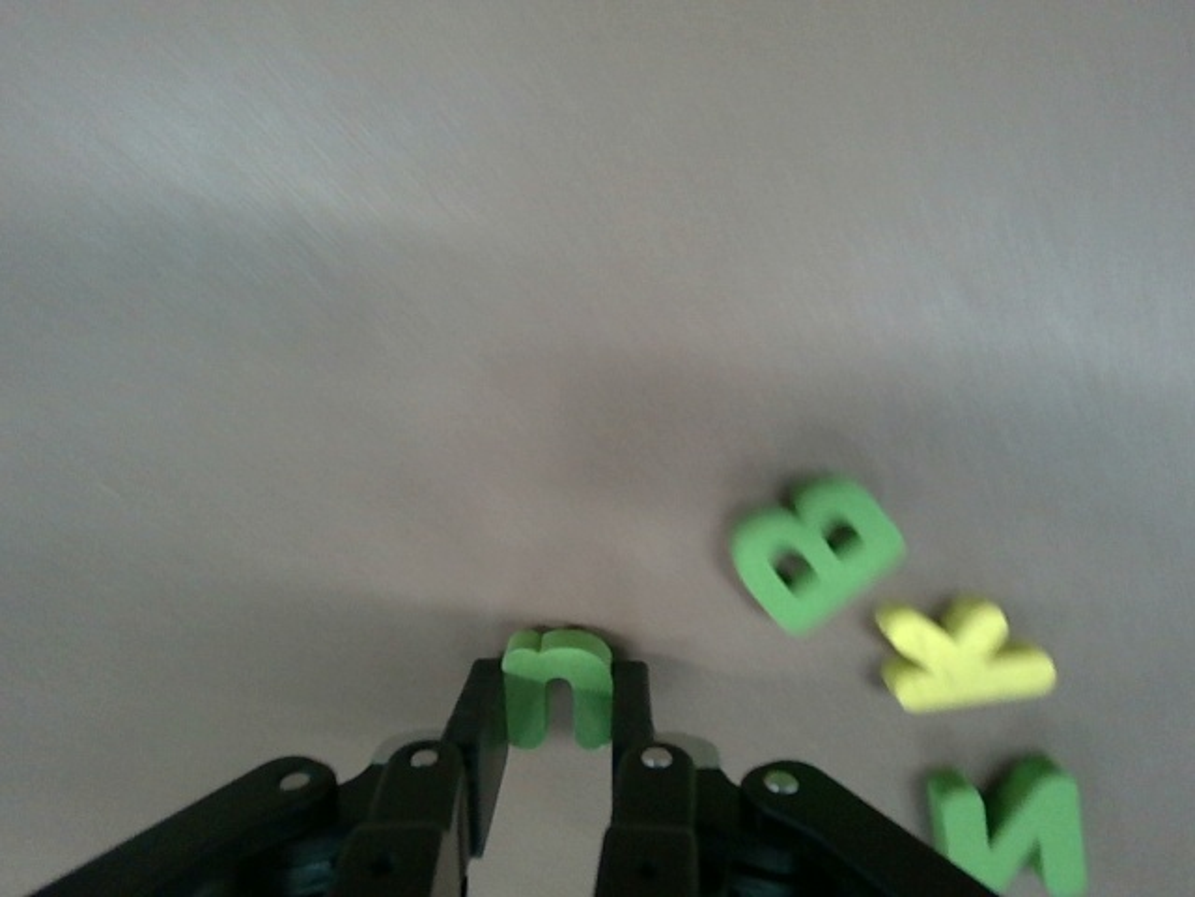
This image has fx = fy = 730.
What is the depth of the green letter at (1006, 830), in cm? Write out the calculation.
Actual size ≈ 3.1 cm
Edge pixels: (934, 838), (1079, 824)
Size in the image = √((1079 - 934)² + (838 - 824)²) = 146 px
Distance from the camera = focal length · actual size / size in the image = 730 · 3.1 / 146 = 15.5 cm
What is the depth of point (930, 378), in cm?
14.7
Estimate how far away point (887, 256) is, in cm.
14.3
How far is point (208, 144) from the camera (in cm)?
14.1
